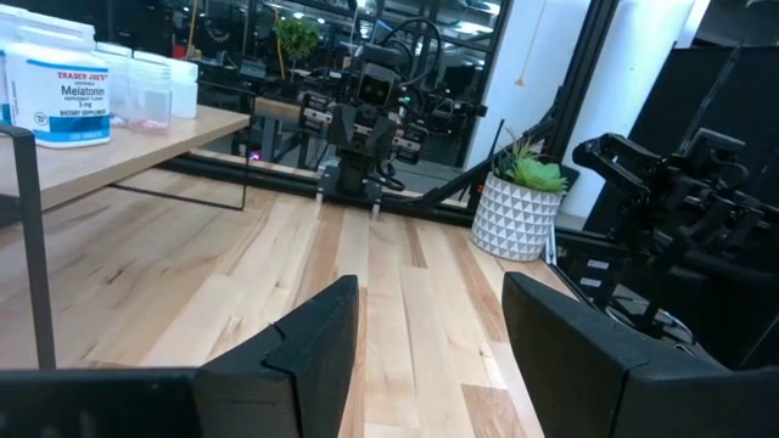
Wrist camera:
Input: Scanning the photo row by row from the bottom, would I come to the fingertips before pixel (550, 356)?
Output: No.
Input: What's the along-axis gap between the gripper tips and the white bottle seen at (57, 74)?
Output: I'd say 17.5 centimetres.
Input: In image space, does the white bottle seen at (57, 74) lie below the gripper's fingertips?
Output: No.
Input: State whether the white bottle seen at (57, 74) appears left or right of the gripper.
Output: I'd say left.
